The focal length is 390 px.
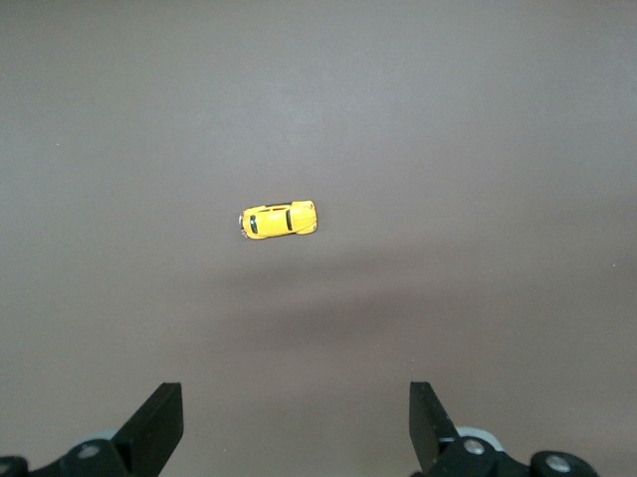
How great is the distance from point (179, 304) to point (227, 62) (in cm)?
35.8

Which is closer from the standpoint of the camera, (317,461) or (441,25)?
(441,25)

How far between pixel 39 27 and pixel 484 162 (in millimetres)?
635

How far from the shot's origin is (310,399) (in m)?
0.616

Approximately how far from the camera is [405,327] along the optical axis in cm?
59.6

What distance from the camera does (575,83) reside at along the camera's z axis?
1.740 feet

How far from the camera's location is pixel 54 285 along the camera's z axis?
579 mm

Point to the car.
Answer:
(277, 220)

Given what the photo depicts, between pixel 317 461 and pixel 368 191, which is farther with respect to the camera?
pixel 317 461

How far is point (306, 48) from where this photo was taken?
52.0 cm

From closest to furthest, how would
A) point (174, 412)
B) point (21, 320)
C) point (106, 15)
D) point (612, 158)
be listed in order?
point (174, 412) < point (106, 15) < point (612, 158) < point (21, 320)

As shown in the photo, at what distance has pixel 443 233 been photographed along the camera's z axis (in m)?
0.569

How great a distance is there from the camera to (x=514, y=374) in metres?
0.610

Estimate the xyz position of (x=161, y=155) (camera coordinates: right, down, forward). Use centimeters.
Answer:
(-22.7, -12.4, 54.5)

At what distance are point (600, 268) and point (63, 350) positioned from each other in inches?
32.96

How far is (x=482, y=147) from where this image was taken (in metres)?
0.546

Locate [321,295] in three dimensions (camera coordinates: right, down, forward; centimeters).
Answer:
(0.1, 8.0, 58.6)

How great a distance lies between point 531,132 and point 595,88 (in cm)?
10.2
